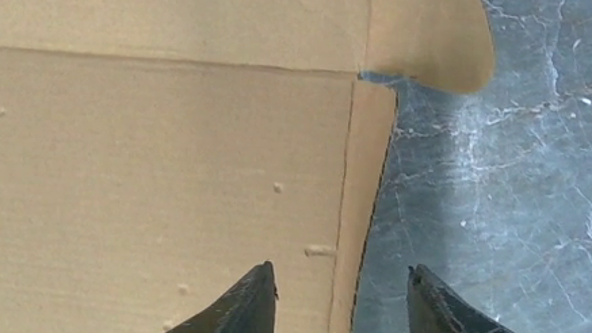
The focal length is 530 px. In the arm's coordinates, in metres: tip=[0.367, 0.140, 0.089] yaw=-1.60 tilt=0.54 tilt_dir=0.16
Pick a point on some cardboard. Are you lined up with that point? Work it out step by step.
Cardboard: pixel (149, 121)
Where the gripper would land: (362, 193)
Offset right in the image ≈ -0.089 m
Offset up in the image ≈ 0.028 m
Image right, in the arm's axes = (cos(yaw), sin(yaw)) = (cos(-1.60), sin(-1.60)) = (-0.029, -1.000)
Image up, in the arm's axes = (-sin(yaw), cos(yaw)) = (1.000, -0.029)
Move = offset right × image right + offset up × image up = -0.089 × (-0.029, -1.000) + 0.028 × (1.000, -0.029) = (0.031, 0.088) m
Target = tip + move = (0.367, 0.140) + (0.031, 0.088) = (0.398, 0.228) m
Distance to move = √(0.031² + 0.088²) = 0.093 m
Lined up (within 0.02 m)? 0.093 ≥ 0.02, so no
